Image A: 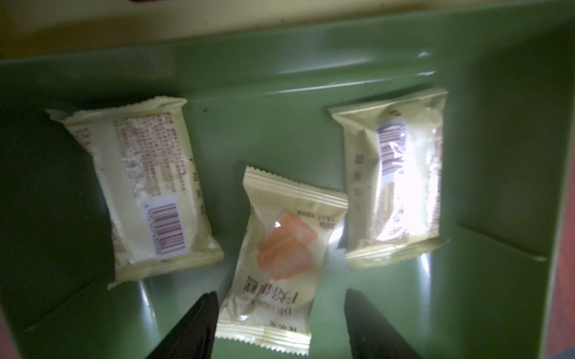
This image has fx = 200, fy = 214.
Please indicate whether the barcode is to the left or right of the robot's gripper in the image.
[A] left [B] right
[A] left
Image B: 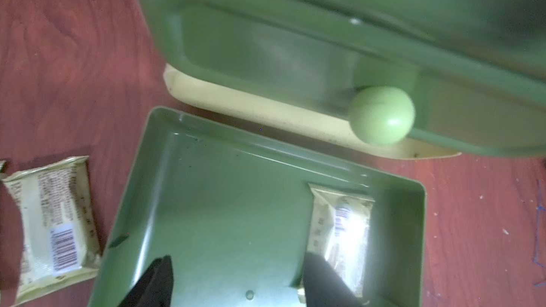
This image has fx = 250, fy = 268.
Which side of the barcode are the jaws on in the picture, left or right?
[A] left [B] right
[B] right
